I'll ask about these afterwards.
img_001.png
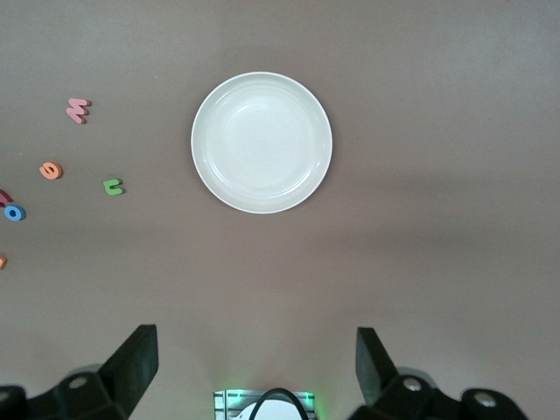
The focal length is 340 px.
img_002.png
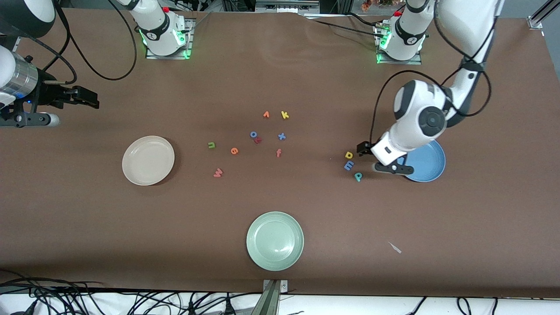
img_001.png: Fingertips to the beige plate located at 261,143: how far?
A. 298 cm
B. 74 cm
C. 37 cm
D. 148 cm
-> C.
